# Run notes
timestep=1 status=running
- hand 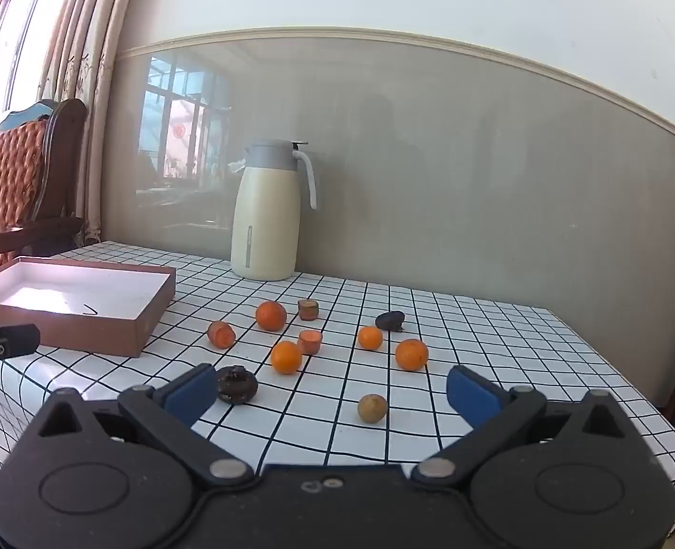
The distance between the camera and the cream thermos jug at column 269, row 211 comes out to 63.7 cm.
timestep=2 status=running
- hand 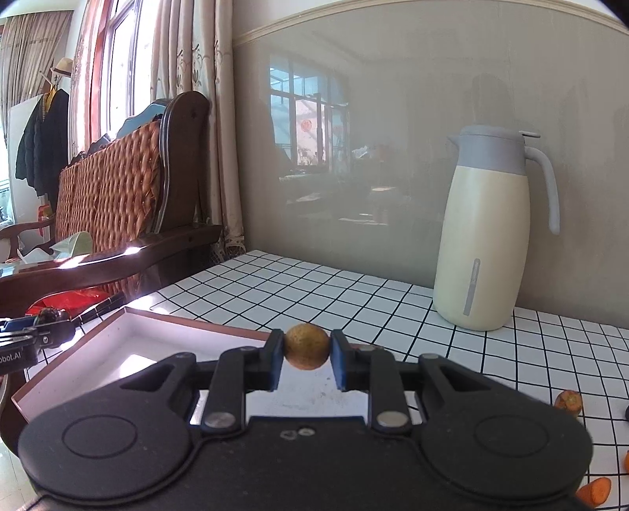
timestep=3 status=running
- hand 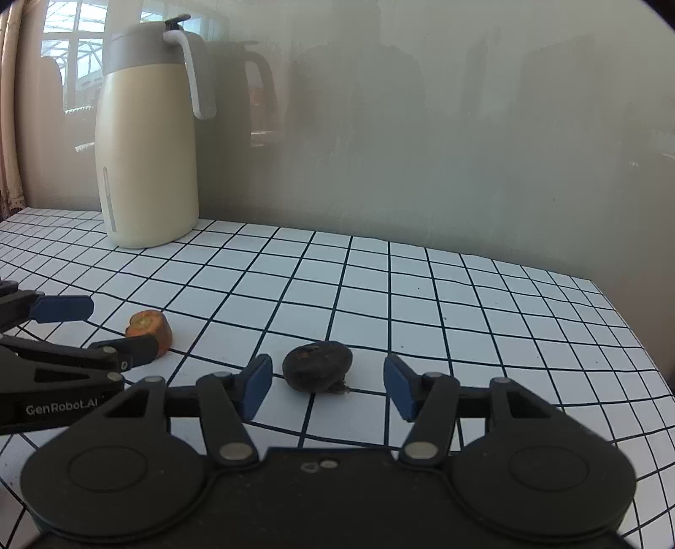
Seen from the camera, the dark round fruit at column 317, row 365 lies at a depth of 17.8 cm.
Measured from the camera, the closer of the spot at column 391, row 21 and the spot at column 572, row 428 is the spot at column 572, row 428.
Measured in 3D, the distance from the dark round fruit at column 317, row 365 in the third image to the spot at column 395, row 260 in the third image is 20.2 cm.
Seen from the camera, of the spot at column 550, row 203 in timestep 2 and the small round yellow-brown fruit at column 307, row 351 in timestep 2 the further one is the spot at column 550, row 203 in timestep 2.
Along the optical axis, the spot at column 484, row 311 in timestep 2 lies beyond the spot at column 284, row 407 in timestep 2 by 8.2 cm.
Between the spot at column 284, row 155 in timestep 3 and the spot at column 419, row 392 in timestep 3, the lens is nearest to the spot at column 419, row 392 in timestep 3.
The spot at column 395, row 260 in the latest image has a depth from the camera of 34.8 cm.
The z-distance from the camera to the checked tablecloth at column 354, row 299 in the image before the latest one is 45.4 cm.
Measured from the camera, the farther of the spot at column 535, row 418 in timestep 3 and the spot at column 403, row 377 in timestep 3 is the spot at column 403, row 377 in timestep 3.
